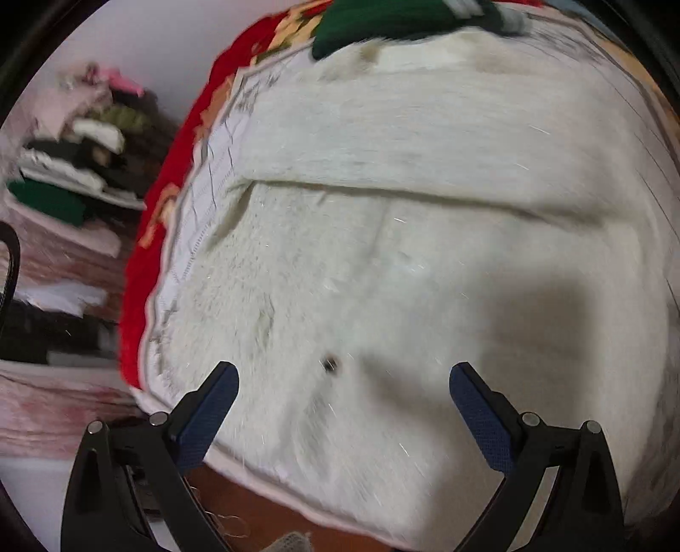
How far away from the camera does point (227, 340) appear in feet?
0.989

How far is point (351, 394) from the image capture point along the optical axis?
0.220 metres

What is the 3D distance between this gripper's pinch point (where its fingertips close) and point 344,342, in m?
0.109

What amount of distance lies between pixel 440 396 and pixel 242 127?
534 mm

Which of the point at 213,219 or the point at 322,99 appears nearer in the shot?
the point at 322,99

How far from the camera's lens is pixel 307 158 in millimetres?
287

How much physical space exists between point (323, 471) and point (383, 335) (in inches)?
5.79

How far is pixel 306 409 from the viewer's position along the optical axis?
0.230m

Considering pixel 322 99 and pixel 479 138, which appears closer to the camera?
pixel 479 138

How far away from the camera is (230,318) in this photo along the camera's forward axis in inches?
12.09

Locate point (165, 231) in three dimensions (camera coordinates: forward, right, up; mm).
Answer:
(441, -370, 113)

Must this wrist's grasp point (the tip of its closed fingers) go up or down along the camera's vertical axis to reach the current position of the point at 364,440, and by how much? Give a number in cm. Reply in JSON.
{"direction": "down", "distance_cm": 10.0}

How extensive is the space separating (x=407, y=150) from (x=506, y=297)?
17.4 cm

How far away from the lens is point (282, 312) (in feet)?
0.904

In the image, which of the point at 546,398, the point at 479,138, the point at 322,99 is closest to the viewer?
the point at 546,398

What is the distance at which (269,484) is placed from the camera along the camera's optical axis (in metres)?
0.221

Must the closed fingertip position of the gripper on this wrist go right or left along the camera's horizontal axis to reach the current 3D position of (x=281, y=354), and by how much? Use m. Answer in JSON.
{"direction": "left", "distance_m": 0.064}

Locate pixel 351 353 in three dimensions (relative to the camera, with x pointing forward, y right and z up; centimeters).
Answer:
(23.2, 0.7, -6.1)

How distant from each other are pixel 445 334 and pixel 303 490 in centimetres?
21.2

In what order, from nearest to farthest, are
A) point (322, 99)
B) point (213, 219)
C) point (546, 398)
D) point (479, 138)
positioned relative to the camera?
point (546, 398), point (479, 138), point (322, 99), point (213, 219)

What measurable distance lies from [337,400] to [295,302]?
0.359 ft

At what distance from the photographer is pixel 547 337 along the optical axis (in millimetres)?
161

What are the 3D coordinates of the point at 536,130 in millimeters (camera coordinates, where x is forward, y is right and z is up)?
(177, 200, 162)

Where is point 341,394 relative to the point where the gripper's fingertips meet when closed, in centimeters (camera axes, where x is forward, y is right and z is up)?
(9.3, -0.1, -6.4)

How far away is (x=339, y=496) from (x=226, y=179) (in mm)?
469

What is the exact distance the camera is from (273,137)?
314mm

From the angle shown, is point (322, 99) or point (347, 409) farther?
point (322, 99)
